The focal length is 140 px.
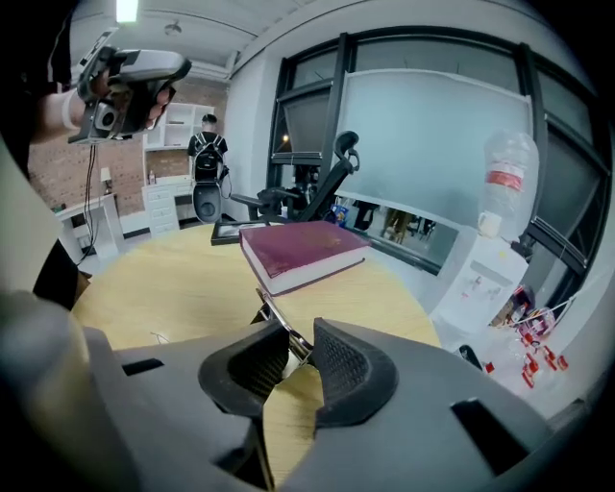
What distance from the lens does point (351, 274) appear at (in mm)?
258

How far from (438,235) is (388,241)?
0.44m

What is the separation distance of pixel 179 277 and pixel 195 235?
16.2cm

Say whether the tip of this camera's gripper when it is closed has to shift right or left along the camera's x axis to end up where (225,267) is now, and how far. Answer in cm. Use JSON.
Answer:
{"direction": "left", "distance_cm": 13.3}

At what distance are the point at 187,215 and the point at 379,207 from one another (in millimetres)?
2738

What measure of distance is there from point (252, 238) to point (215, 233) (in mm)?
141

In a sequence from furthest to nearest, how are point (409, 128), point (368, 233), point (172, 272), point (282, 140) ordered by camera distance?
point (282, 140) > point (368, 233) > point (409, 128) > point (172, 272)

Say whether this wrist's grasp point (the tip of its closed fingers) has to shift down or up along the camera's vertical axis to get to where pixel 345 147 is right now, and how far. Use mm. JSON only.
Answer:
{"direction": "up", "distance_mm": 611}

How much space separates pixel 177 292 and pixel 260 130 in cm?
203.6

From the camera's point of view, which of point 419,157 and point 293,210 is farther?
point 293,210

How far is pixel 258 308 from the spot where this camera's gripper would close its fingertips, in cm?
9.1

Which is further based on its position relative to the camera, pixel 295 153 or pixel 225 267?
pixel 295 153

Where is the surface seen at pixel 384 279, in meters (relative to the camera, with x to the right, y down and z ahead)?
(0.152, 0.060, 0.255)

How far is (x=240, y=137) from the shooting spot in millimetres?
1590

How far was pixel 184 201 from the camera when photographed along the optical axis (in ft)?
6.09

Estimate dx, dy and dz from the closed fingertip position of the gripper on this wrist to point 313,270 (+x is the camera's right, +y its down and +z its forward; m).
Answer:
(0.020, -0.019, 0.107)

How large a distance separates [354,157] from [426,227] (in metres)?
0.87

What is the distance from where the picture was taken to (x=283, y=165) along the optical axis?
70.52 inches

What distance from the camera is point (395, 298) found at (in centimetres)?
21.1

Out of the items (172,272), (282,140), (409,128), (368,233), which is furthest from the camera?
(282,140)

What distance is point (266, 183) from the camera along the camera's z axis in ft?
6.16

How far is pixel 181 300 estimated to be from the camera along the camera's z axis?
0.16 metres

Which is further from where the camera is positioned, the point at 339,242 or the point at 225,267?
the point at 339,242

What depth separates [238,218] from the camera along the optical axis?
2134 mm

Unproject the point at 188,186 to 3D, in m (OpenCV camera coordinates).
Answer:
(-1.530, -0.802, 1.534)

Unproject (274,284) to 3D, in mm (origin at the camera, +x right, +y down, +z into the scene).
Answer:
(-39, 48, 181)

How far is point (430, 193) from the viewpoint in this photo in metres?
0.87
